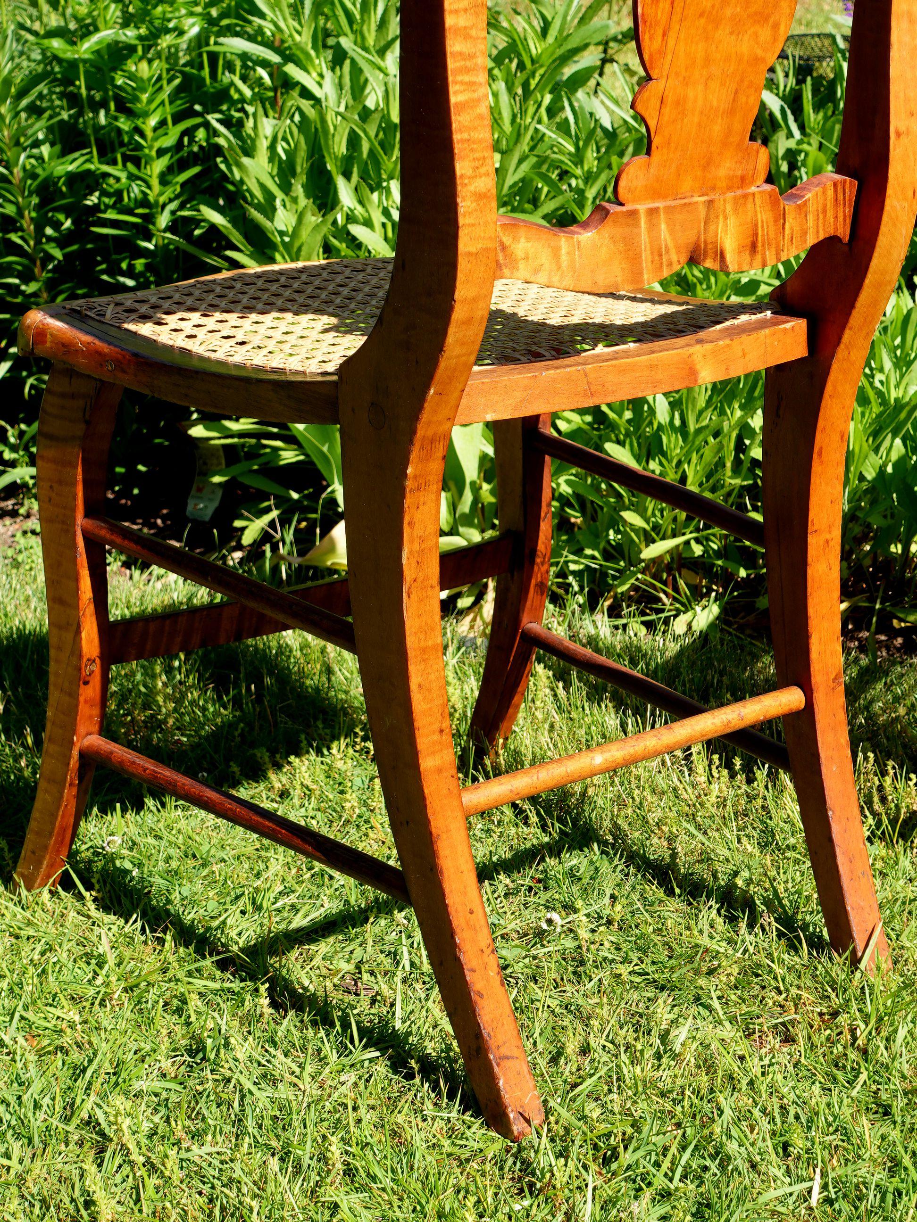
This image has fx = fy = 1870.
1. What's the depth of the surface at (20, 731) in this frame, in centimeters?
161.5 cm
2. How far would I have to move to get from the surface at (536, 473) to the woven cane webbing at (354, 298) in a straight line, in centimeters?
24.8 cm
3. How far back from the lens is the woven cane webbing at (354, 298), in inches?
50.6 in
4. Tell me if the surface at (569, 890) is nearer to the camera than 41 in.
no
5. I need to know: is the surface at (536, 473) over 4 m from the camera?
no
